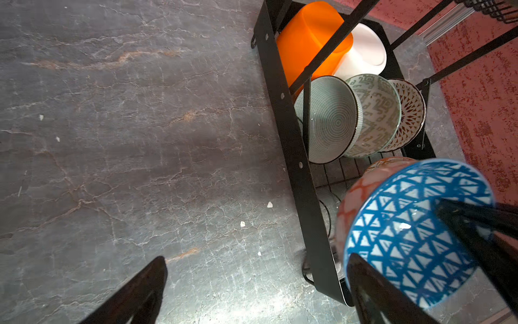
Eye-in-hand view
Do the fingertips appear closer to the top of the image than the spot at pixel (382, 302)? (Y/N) Y.
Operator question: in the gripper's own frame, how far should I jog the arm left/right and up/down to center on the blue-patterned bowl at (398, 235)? The sideways and vertical offset from the gripper's axis to the blue-patterned bowl at (398, 235) is 12.6 cm right and 3.9 cm down.
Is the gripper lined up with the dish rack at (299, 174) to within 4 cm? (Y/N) N
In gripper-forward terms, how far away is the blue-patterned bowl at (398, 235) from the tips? Only counting the approach direction, the blue-patterned bowl is forward of the fingertip plane by 5.3 cm.
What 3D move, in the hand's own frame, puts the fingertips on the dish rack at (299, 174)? The hand-frame displacement from the fingertips to the dish rack at (299, 174) is 5.9 cm right, 3.5 cm down and 14.5 cm forward.
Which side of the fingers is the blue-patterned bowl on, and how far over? Laterally, the blue-patterned bowl lies away from the gripper tips by 12.6 cm right.
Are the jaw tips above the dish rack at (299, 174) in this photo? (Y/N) N.
